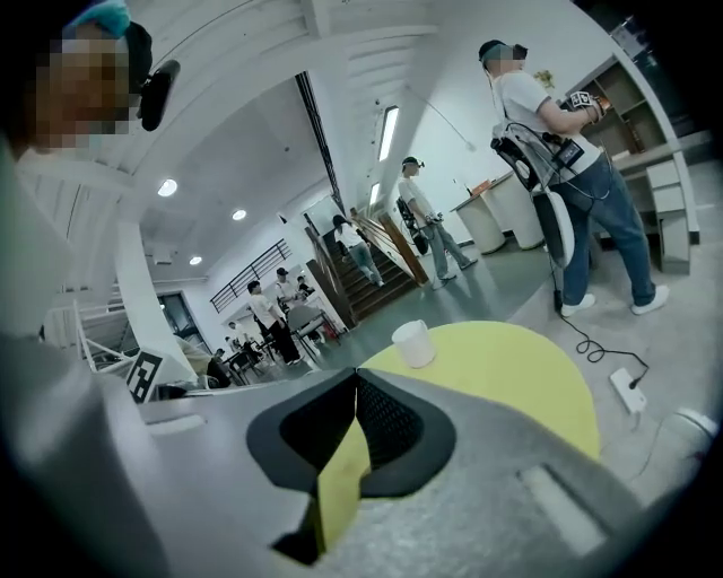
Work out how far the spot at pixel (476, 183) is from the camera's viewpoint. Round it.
roughly 1.8 m

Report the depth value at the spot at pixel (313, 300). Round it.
roughly 2.8 m

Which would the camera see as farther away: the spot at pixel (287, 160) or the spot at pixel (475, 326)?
the spot at pixel (287, 160)

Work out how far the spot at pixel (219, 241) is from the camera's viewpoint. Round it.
roughly 6.0 m

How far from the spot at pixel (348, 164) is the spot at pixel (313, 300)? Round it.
roughly 2.5 m

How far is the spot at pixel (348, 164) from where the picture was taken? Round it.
roughly 2.6 m

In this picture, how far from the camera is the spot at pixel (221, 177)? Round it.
roughly 3.8 m

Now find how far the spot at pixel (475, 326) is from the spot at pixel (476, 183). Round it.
roughly 2.4 m

